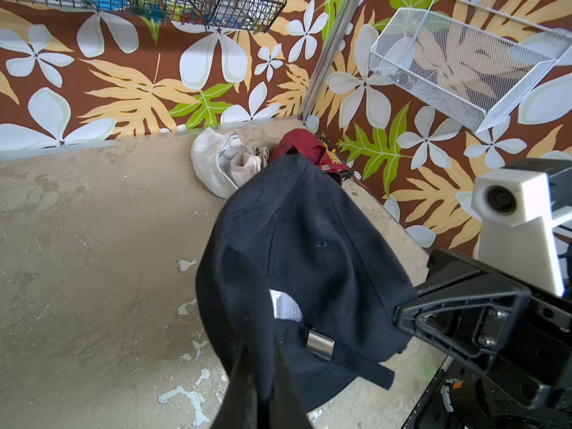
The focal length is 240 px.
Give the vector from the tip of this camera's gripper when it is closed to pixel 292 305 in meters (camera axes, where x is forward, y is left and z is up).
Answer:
(0.089, -0.013, -0.015)

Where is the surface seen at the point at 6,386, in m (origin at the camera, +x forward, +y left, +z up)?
(0.253, 0.328, -0.190)

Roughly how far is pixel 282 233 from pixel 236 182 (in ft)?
1.020

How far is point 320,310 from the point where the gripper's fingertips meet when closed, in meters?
0.100

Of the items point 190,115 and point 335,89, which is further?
point 335,89

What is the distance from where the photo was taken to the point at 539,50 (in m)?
0.469

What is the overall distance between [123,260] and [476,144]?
29.49 inches

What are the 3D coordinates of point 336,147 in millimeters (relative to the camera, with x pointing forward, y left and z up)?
(862, -173, 221)

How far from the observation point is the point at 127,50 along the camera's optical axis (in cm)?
43.8

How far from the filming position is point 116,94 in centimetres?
47.9

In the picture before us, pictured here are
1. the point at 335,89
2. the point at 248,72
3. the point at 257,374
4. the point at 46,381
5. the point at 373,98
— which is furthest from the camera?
the point at 335,89

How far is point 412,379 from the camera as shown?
17.66 inches

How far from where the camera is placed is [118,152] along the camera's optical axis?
497 mm

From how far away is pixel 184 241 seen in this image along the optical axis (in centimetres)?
43.6

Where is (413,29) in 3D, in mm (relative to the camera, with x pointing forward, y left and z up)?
(580, -289, 400)

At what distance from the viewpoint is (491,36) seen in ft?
1.663

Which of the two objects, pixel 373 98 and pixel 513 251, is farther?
pixel 373 98

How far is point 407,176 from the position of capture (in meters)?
0.710

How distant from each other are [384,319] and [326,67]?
796 millimetres

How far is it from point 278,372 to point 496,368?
19.8cm

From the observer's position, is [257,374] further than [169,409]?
No

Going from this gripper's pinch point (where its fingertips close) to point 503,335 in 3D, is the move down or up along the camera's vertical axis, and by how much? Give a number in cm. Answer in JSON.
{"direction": "down", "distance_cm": 2.9}

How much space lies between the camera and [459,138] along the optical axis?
595 mm

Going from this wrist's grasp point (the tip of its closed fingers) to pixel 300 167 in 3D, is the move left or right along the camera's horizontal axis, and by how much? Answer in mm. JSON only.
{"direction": "right", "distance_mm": 21}

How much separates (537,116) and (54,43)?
2.868 ft

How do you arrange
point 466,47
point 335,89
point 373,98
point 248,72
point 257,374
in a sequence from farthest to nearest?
point 335,89, point 373,98, point 248,72, point 466,47, point 257,374

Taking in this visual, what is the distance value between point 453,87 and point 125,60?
70.5cm
